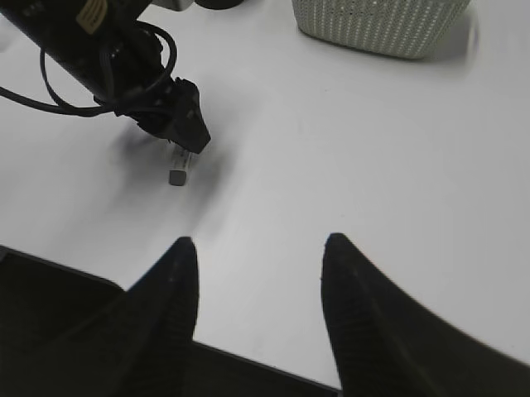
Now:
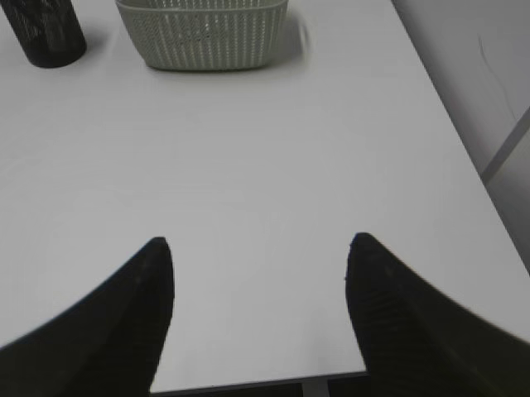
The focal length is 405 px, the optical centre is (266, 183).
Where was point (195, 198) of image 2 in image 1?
[306, 175]
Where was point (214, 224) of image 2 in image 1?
[318, 208]
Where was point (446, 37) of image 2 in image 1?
out of view
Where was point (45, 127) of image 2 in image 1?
[191, 65]
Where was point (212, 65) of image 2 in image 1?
[364, 45]
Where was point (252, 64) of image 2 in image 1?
[407, 54]
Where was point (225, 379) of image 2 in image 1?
[285, 361]
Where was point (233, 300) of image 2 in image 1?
[314, 289]
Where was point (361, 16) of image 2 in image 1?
out of view
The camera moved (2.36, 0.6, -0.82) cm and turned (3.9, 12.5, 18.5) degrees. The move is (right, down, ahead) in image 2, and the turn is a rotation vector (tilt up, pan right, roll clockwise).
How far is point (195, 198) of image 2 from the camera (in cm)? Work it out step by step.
In image 1: (306, 175)
Lens distortion: small
With the camera's turn undone = (306, 175) rotated by (-3.9, -12.5, -18.5) degrees = (219, 204)
Disparity in x = 219 − 195 = 24 px
Pixels from centre = 219 − 266 = -47 px
Depth = (focal length × move right − pixels from centre × move ahead) ÷ disparity = (405 × 2.36 − (-47) × (-0.82)) ÷ 24 = (955.8 − 38.54) ÷ 24 = 917.26 ÷ 24 = 38.2 cm
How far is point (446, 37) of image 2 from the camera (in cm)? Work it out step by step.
In image 1: out of view, so can't triangulate
Depth ≈ 50.0 cm
